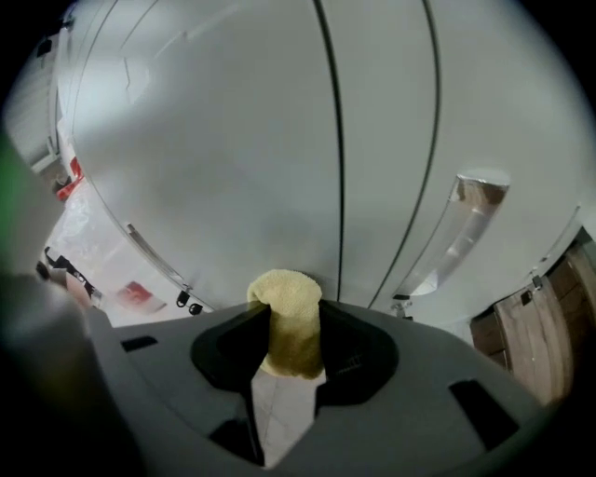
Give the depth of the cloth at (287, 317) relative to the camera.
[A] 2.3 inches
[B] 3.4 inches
B
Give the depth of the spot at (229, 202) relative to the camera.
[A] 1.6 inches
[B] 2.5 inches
B
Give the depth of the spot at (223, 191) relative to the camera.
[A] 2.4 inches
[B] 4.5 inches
A
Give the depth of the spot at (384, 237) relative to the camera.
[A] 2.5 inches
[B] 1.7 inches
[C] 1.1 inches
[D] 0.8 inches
A
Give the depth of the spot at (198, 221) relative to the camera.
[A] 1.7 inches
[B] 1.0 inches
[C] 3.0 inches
C
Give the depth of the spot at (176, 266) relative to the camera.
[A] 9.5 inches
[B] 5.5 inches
B
